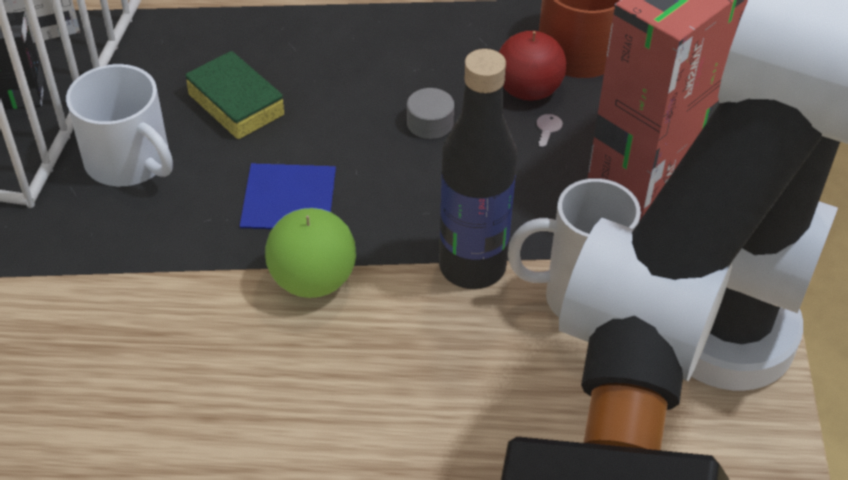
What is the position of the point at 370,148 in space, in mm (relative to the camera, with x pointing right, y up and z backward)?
(-51, 88, -1197)

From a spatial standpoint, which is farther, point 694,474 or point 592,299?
point 592,299

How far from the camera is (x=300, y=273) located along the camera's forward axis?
3.374 feet

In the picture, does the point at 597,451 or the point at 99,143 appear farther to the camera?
the point at 99,143

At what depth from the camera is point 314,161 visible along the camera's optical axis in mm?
1185

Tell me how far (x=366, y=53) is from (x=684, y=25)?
411mm

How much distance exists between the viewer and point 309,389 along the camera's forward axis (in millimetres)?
1013

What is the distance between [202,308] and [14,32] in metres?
0.33

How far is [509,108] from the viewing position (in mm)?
1237

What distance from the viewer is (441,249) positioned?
1075 millimetres

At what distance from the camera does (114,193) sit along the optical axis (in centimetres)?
115.4

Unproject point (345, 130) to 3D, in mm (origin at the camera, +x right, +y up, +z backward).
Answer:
(-76, 106, -1213)

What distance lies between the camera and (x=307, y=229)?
3.387 feet

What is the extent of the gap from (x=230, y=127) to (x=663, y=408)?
21.99 inches

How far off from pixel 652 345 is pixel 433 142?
0.45 meters

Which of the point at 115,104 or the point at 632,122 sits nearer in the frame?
the point at 632,122

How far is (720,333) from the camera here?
1.00m
